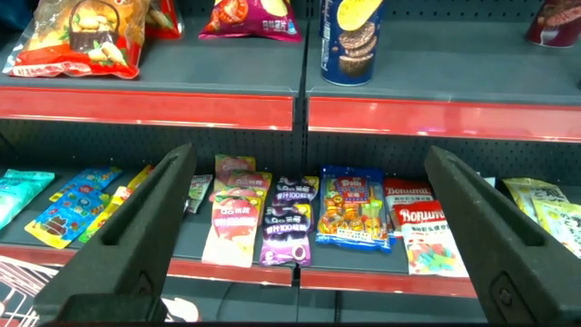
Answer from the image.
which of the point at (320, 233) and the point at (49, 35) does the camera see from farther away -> That would be the point at (320, 233).
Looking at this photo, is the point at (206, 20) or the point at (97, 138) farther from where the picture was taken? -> The point at (97, 138) is more distant.
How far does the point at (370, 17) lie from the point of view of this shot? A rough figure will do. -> It's about 31 cm away.
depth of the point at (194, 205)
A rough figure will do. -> The depth is 73 cm.
